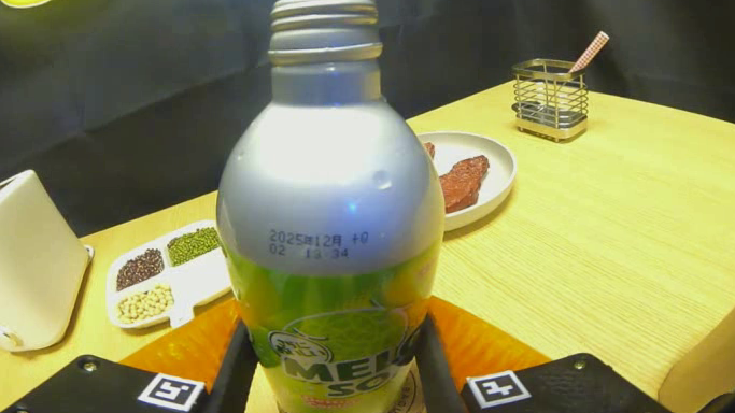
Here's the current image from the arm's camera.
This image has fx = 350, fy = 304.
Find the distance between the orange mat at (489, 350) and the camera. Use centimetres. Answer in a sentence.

The range from the camera to the orange mat at (489, 350) is 10.2 centimetres.

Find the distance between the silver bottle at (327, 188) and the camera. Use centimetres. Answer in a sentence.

The range from the camera to the silver bottle at (327, 188) is 7.6 centimetres.

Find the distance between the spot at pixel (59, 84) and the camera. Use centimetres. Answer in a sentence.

The range from the camera to the spot at pixel (59, 84) is 36.4 centimetres.

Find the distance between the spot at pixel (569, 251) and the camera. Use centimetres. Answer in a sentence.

The range from the camera to the spot at pixel (569, 251) is 25.6 centimetres.

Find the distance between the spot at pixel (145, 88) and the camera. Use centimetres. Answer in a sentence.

The range from the camera to the spot at pixel (145, 88) is 44.1 centimetres.

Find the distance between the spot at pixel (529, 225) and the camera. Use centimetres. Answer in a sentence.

The range from the camera to the spot at pixel (529, 225) is 29.6 centimetres.

